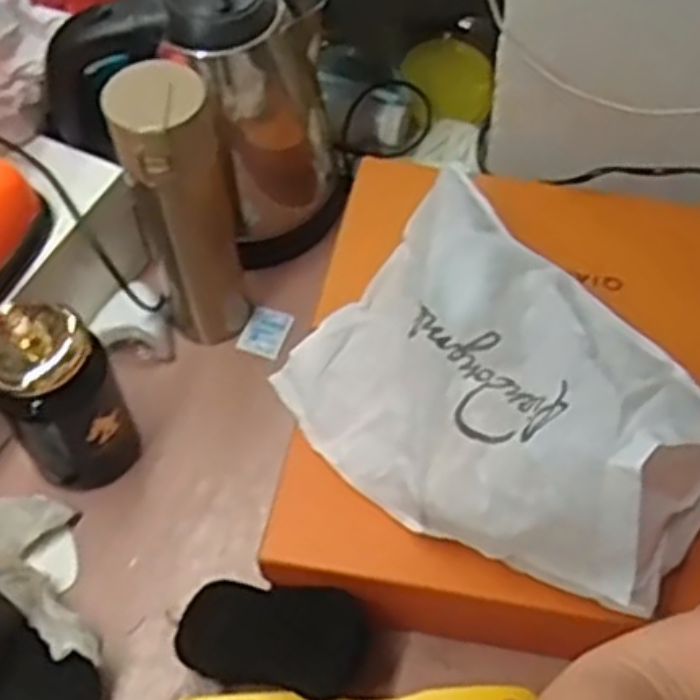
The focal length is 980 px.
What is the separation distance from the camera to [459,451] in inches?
22.63

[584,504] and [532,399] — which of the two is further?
[532,399]

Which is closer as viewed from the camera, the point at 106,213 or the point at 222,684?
the point at 222,684

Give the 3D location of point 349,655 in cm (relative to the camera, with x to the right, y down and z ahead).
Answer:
(0.0, 20.3, 65.2)

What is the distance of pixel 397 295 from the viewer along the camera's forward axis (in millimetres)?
659

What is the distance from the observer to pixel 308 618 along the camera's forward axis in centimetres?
65.4

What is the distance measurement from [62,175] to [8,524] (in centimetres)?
26.4

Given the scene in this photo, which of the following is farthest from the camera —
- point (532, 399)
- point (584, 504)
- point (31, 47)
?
point (31, 47)

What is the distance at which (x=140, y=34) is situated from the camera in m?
0.696

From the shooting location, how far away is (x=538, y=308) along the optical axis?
0.607 metres

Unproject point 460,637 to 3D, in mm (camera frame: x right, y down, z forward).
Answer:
(74, 192, 650)

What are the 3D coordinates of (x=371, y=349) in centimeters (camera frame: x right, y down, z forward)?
(1.5, -0.1, 65.7)

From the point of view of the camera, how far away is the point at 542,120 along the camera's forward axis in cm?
75.2

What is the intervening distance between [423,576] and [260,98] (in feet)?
1.274

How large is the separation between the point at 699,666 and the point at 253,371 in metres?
0.496

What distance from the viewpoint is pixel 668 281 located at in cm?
77.3

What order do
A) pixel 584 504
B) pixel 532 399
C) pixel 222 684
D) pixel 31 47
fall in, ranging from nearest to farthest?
1. pixel 584 504
2. pixel 532 399
3. pixel 222 684
4. pixel 31 47

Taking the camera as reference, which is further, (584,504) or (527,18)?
(527,18)

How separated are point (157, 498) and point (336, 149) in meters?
0.360

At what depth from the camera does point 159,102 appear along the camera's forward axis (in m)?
0.621

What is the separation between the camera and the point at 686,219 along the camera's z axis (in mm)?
754

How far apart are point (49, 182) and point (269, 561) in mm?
335

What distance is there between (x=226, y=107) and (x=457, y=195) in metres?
0.205
